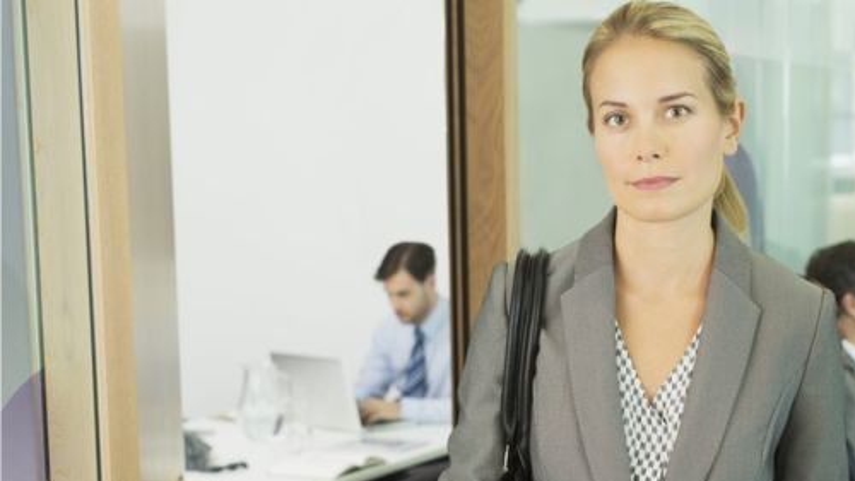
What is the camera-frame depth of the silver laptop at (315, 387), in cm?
459.8
